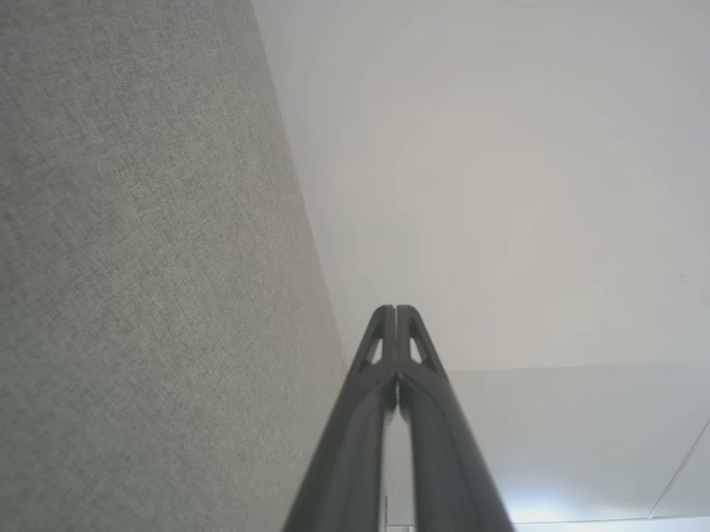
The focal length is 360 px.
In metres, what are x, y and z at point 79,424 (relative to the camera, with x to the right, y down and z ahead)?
(-0.106, 0.061, 0.150)

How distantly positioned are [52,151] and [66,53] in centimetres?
4.2

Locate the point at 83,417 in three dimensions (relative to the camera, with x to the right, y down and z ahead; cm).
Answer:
(-10.5, 5.9, 15.1)

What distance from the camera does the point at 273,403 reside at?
0.288 meters

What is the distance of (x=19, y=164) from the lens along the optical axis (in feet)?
0.437

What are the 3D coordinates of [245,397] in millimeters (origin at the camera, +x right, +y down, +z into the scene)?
(-72, 87, 251)

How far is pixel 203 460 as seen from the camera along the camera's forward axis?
21.1cm

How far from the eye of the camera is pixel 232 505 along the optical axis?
232 millimetres

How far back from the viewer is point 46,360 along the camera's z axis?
14.0 cm

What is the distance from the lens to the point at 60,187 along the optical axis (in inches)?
5.78

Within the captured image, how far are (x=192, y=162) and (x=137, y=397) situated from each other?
0.128 metres

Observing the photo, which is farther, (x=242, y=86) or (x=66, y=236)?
(x=242, y=86)

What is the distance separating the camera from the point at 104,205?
6.47 inches

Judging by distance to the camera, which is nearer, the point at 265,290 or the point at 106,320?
the point at 106,320

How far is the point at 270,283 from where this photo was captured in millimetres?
301

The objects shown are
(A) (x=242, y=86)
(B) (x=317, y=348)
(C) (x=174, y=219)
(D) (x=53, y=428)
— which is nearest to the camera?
(D) (x=53, y=428)

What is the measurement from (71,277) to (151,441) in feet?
0.277

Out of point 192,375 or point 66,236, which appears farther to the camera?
point 192,375

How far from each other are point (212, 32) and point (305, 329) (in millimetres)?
258

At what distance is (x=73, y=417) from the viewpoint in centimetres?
14.8

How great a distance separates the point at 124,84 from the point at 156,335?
120 millimetres

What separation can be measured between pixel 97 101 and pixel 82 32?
0.095ft

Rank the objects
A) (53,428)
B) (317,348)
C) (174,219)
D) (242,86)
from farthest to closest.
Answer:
(317,348) > (242,86) > (174,219) > (53,428)
